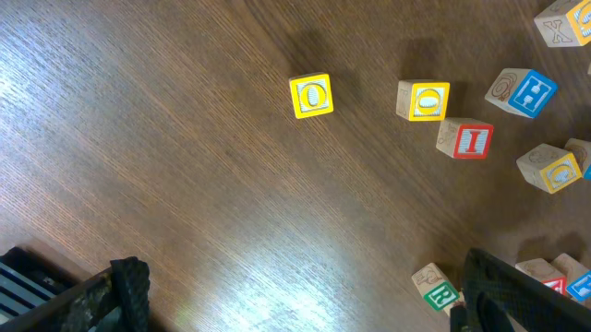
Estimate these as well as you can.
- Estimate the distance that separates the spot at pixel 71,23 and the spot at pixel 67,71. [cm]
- 3.8cm.
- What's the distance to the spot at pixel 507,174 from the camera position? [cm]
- 29.8cm.
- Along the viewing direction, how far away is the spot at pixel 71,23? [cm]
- 23.6cm.
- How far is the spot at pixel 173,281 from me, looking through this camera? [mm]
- 327mm.
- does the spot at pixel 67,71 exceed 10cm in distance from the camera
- Yep.
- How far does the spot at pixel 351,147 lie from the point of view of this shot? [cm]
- 28.1cm.
